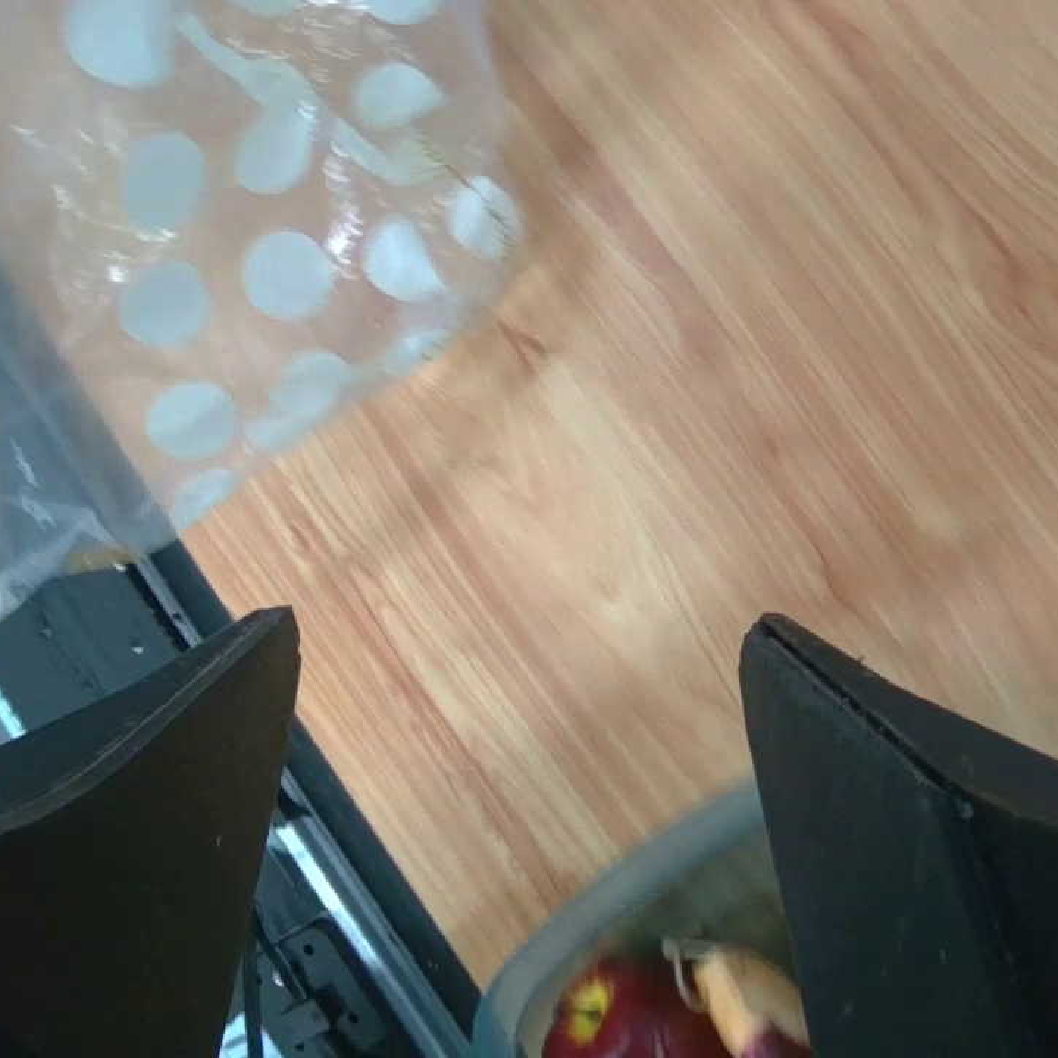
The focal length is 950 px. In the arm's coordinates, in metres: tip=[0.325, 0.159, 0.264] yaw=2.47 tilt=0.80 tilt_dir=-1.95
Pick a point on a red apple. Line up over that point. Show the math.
Red apple: at (622, 1016)
Where the gripper would land: (696, 496)
Gap right in the image ≈ -0.019 m
Gap up in the image ≈ -0.196 m
Image right, in the arm's axes = (cos(yaw), sin(yaw)) = (cos(2.47), sin(2.47)) = (-0.783, 0.622)
Image up, in the arm's axes = (-sin(yaw), cos(yaw)) = (-0.622, -0.783)
Move = gap right × image right + gap up × image up = -0.019 × (-0.783, 0.622) + (-0.196) × (-0.622, -0.783) = (0.137, 0.142) m
Target = tip + move = (0.325, 0.159) + (0.137, 0.142) = (0.462, 0.301) m
Distance to move = √(0.137² + 0.142²) = 0.197 m
Lined up before moving (within 0.02 m)? 0.197 ≥ 0.02, so no
